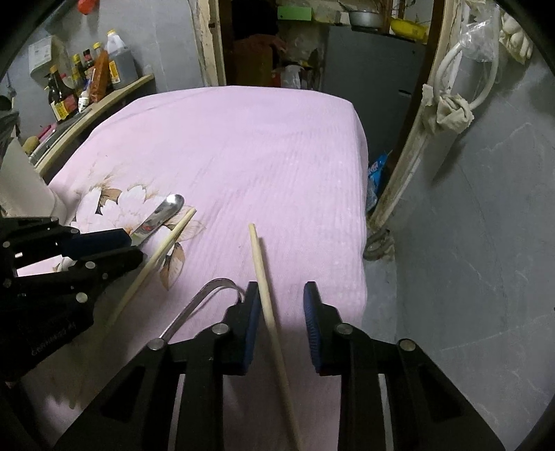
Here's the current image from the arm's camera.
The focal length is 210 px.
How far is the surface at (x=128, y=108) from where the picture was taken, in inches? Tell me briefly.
Seen from the camera, the surface at (x=128, y=108) lies at a depth of 11.6 in.
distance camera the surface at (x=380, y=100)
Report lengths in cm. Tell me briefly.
Along the camera's viewing axis, the surface at (x=380, y=100) is 78.0 cm out.
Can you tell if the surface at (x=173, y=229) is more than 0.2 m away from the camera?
no
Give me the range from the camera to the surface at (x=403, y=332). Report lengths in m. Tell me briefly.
The surface at (x=403, y=332) appears at a camera distance of 0.676 m.
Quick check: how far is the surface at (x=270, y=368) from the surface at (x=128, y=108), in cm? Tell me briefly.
The surface at (x=270, y=368) and the surface at (x=128, y=108) are 48.5 cm apart.
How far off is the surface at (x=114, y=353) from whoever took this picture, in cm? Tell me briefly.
Along the camera's viewing axis, the surface at (x=114, y=353) is 9.2 cm out.
